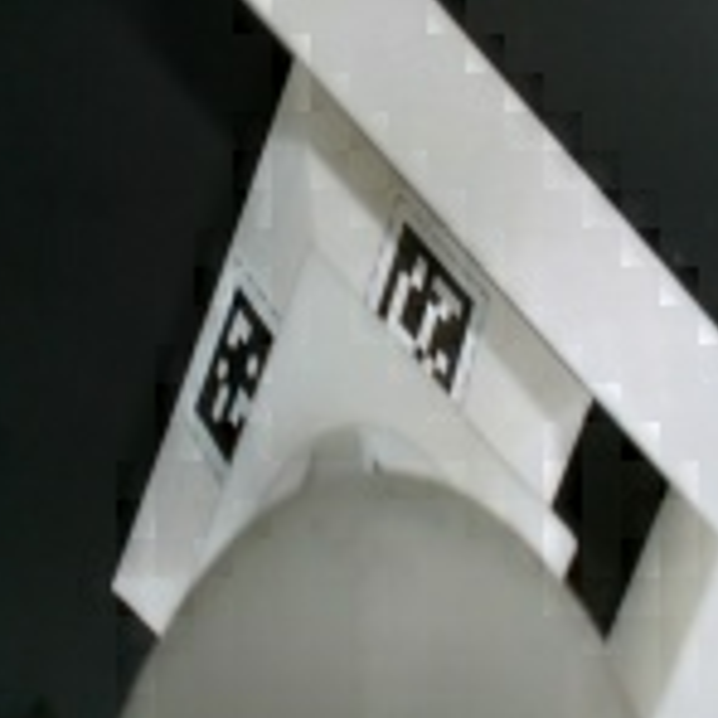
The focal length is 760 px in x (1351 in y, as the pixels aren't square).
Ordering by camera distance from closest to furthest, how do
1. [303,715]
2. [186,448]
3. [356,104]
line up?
[303,715], [356,104], [186,448]

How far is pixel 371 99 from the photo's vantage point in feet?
0.519

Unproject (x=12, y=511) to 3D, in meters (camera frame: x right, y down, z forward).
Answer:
(-0.088, 0.022, 0.194)

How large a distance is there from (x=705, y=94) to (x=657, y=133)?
0.013m

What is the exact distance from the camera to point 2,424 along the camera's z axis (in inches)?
7.58

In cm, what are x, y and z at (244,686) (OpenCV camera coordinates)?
(-1.0, 1.7, 7.0)

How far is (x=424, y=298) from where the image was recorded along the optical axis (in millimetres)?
175

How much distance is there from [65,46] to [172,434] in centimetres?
5.8

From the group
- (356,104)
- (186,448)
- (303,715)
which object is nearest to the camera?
(303,715)

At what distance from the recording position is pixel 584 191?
0.531ft

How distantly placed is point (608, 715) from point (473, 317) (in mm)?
106

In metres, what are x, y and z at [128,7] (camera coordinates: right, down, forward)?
(-0.055, -0.048, 0.185)

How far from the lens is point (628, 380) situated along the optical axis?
0.545 feet

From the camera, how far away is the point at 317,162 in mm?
174

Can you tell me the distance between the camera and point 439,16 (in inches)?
6.18

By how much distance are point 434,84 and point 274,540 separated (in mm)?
96

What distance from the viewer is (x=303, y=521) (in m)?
0.076

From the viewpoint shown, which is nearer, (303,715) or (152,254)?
(303,715)

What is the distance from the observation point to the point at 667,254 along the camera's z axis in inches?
7.66

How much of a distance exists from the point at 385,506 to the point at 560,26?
0.133 metres

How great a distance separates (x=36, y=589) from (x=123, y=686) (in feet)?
0.086

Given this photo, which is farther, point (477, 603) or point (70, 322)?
point (70, 322)

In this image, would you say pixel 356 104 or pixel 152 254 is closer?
pixel 356 104
